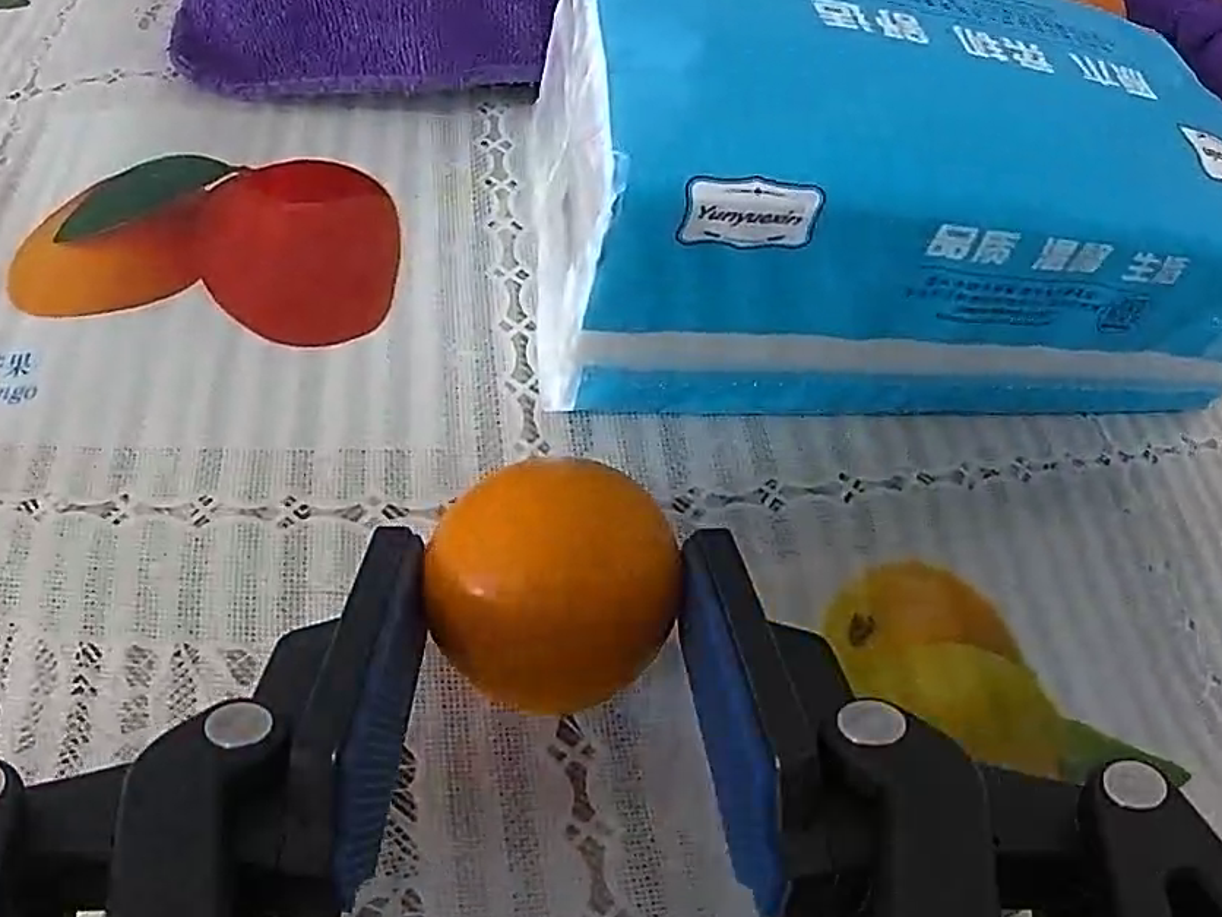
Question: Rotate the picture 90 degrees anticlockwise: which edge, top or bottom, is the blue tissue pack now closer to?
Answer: top

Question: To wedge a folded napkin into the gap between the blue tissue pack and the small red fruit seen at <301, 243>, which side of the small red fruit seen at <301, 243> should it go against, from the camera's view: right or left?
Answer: right

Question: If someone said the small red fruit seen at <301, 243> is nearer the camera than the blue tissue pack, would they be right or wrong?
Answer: wrong

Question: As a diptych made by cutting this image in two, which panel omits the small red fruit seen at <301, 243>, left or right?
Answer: right

